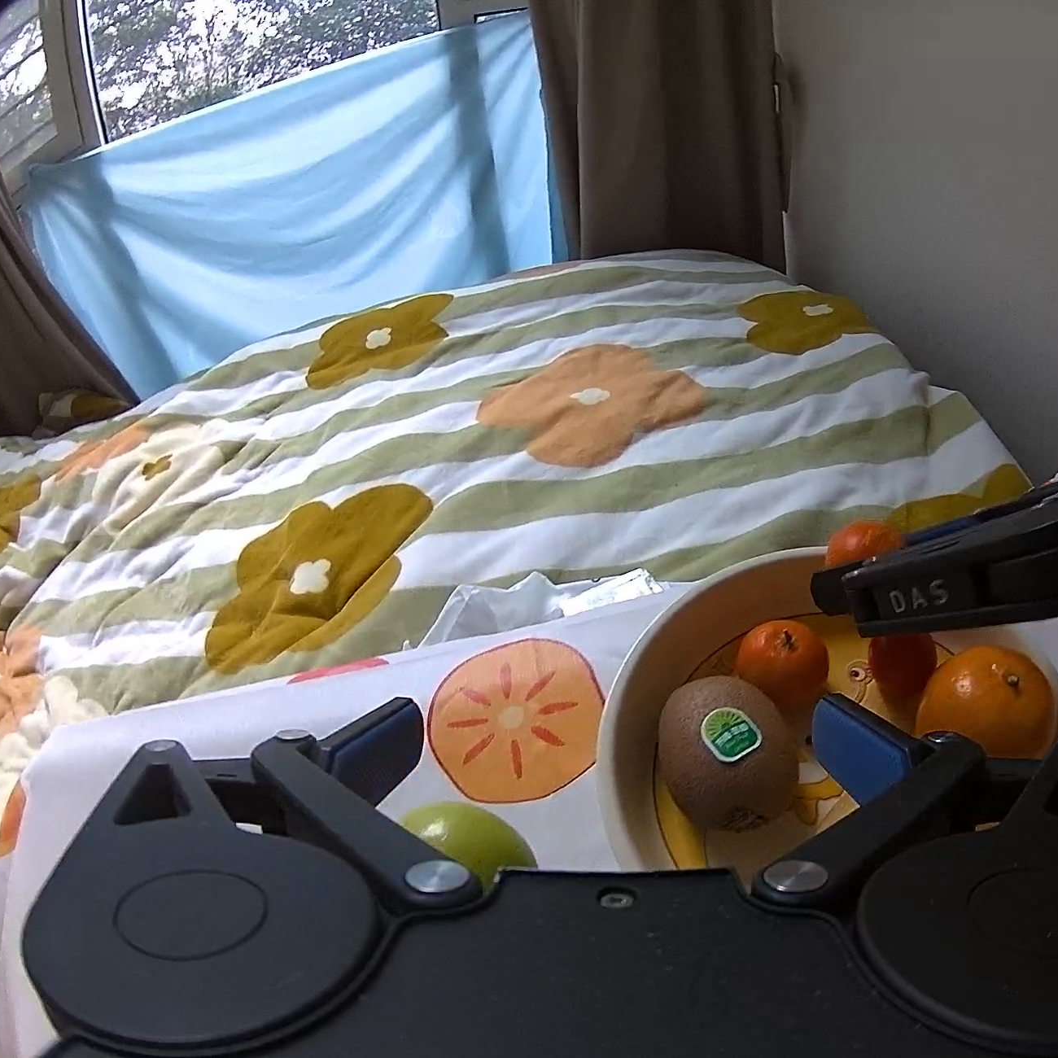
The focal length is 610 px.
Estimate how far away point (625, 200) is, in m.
1.169
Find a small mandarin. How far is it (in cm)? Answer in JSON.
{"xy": [781, 660], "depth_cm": 23.5}
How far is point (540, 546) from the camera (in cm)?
59.0
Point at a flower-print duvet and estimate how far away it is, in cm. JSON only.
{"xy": [545, 424], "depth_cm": 73.7}
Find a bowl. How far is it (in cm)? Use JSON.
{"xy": [618, 717], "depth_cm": 22.3}
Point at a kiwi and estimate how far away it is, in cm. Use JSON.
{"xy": [726, 752], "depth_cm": 19.8}
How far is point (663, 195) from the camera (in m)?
1.181
